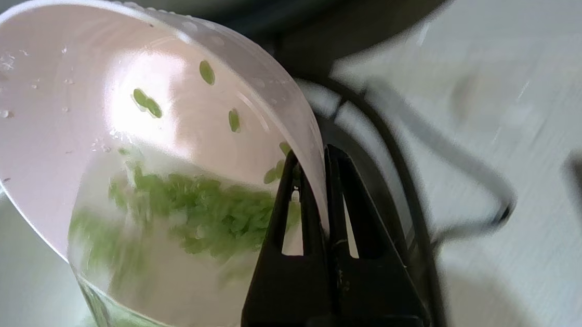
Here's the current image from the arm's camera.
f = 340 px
**Does pixel (136, 168) sit beyond the 10 centimetres mark from the camera?**
Yes.

**What's the distance from my viewpoint to pixel (124, 158)? Give it in cm. Round it.**
The camera is 18 centimetres from pixel (124, 158).

**How far is pixel (0, 266) from me, looking through this camera? Give it in cm. Round it.**
33 centimetres or so.

**What's the range from the camera to pixel (0, 224)? Give it in cm. Round it.**
Maybe 35 centimetres.

**I want to know how far pixel (53, 120) is from the camera. Give it in cm. Round it.**
Its depth is about 16 centimetres.

**What distance is there between pixel (27, 198) and pixel (0, 224)? Give it in cm. Round it.**
That's roughly 27 centimetres.

**which one closer to camera, pixel (102, 154) or pixel (27, 198)?**
Pixel (27, 198).

**Tell me the distance between pixel (102, 154) and pixel (136, 168). Give it in cm. Round it.**
approx 2 centimetres

